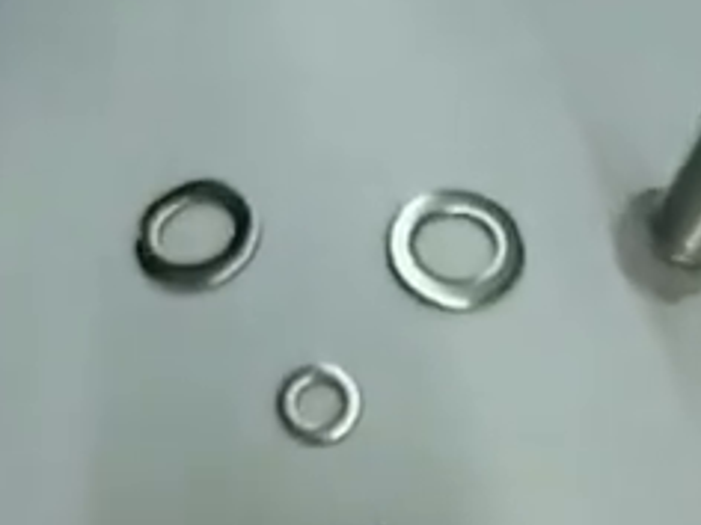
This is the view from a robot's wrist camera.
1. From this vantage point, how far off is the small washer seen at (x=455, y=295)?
Approximately 154 millimeters
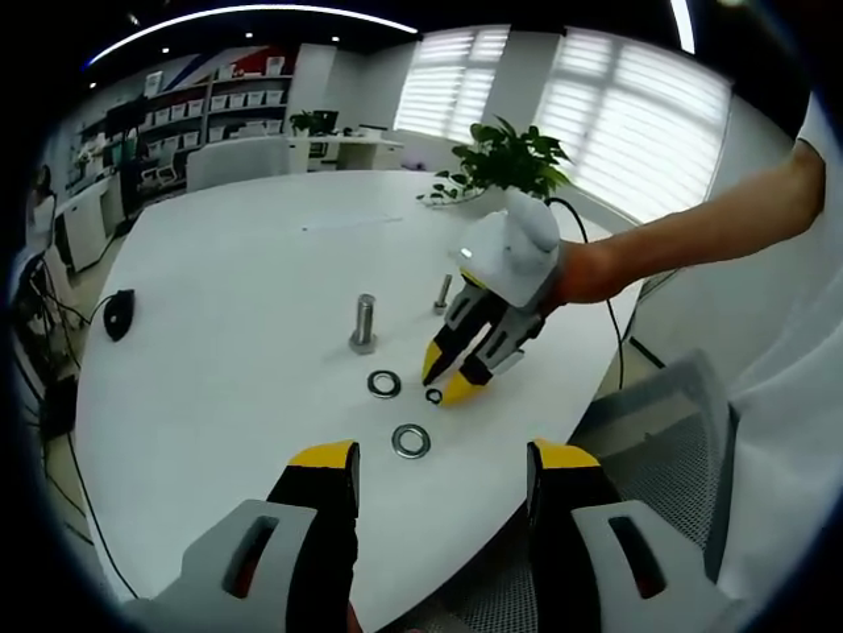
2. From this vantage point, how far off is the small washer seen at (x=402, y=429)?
Approximately 248 millimeters
